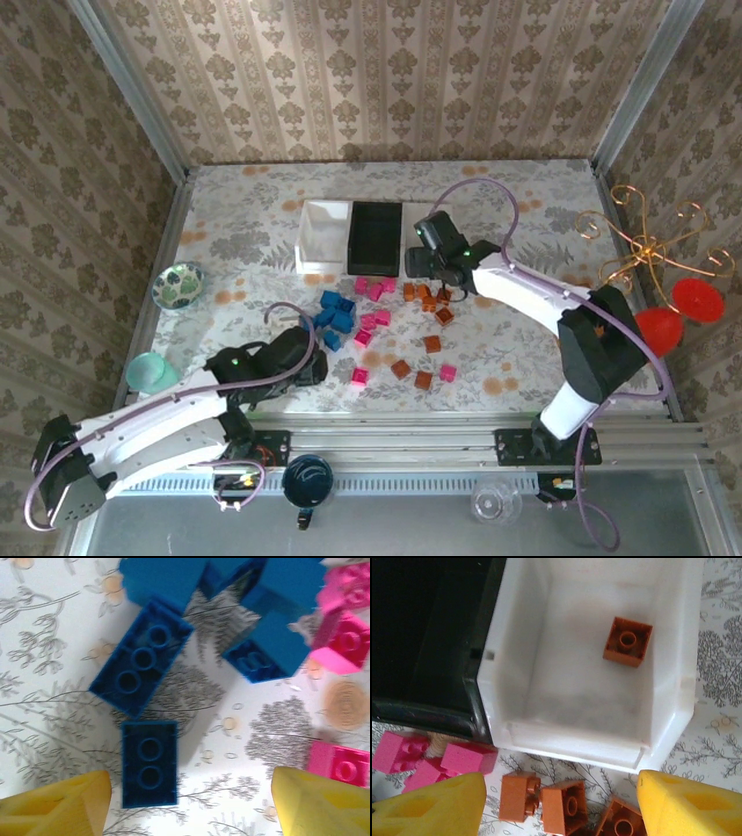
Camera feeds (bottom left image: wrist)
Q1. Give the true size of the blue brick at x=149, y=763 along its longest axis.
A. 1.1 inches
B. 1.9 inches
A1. B

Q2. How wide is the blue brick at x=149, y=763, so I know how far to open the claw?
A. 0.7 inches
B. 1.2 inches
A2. B

